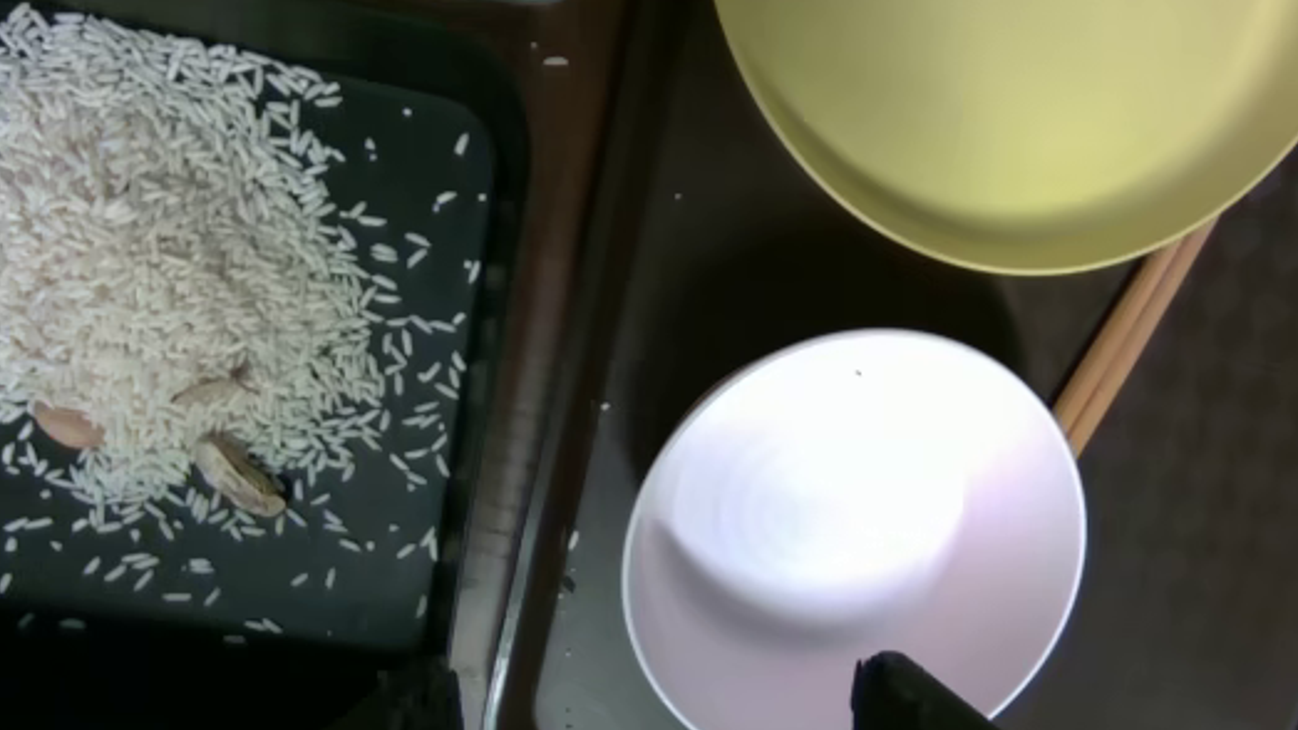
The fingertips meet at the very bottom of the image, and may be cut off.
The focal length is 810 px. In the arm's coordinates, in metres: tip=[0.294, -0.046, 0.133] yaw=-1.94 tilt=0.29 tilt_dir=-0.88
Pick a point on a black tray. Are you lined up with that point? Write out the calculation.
Black tray: pixel (1195, 703)
Where the gripper would land: (579, 430)
Error right in the picture ≈ 0.213 m
Error up in the picture ≈ -0.102 m
Picture right, in the arm's axes = (cos(yaw), sin(yaw)) = (cos(-1.94), sin(-1.94)) = (-0.361, -0.933)
Picture up, in the arm's axes = (-sin(yaw), cos(yaw)) = (0.933, -0.361)
Move = error right * picture right + error up * picture up = 0.213 * (-0.361, -0.933) + (-0.102) * (0.933, -0.361) = (-0.172, -0.162) m
Target = tip + move = (0.294, -0.046) + (-0.172, -0.162) = (0.122, -0.208) m
Distance to move = sqrt((-0.172)^2 + (-0.162)^2) = 0.236 m
Lined up (within 0.02 m)? 0.236 >= 0.02, so no
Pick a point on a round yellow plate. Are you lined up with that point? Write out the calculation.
Round yellow plate: pixel (1033, 110)
Where the gripper would land: (579, 430)
Error right in the picture ≈ 0.128 m
Error up in the picture ≈ 0.090 m
Picture right, in the arm's axes = (cos(yaw), sin(yaw)) = (cos(-1.94), sin(-1.94)) = (-0.361, -0.933)
Picture up, in the arm's axes = (-sin(yaw), cos(yaw)) = (0.933, -0.361)
Move = error right * picture right + error up * picture up = 0.128 * (-0.361, -0.933) + 0.090 * (0.933, -0.361) = (0.038, -0.152) m
Target = tip + move = (0.294, -0.046) + (0.038, -0.152) = (0.332, -0.198) m
Distance to move = sqrt(0.038^2 + (-0.152)^2) = 0.157 m
Lined up (within 0.02 m)? 0.157 >= 0.02, so no
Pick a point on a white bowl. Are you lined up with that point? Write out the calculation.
White bowl: pixel (857, 525)
Where the gripper would land: (579, 430)
Error right in the picture ≈ 0.084 m
Error up in the picture ≈ -0.031 m
Picture right, in the arm's axes = (cos(yaw), sin(yaw)) = (cos(-1.94), sin(-1.94)) = (-0.361, -0.933)
Picture up, in the arm's axes = (-sin(yaw), cos(yaw)) = (0.933, -0.361)
Move = error right * picture right + error up * picture up = 0.084 * (-0.361, -0.933) + (-0.031) * (0.933, -0.361) = (-0.059, -0.067) m
Target = tip + move = (0.294, -0.046) + (-0.059, -0.067) = (0.235, -0.113) m
Distance to move = sqrt((-0.059)^2 + (-0.067)^2) = 0.089 m
Lined up (within 0.02 m)? 0.089 >= 0.02, so no
